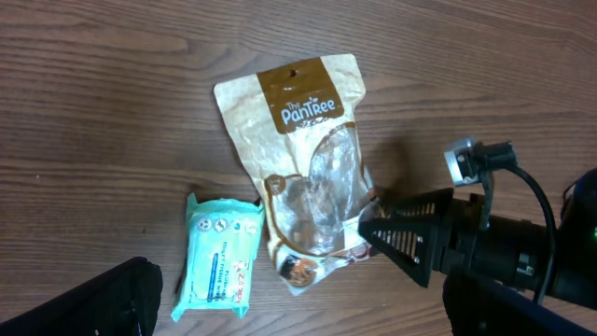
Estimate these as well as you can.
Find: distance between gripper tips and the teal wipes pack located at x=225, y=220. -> I'd put it at 211 millimetres.
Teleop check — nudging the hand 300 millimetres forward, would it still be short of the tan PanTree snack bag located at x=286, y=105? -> No.
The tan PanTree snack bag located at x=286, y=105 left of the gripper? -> Yes.
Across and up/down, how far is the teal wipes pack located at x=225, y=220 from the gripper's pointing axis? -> It's 72 millimetres left and 102 millimetres down.
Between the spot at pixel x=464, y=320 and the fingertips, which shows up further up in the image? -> In the image, the fingertips appear further up.
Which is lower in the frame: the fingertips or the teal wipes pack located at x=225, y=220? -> In the frame, the fingertips appear lower than the teal wipes pack located at x=225, y=220.
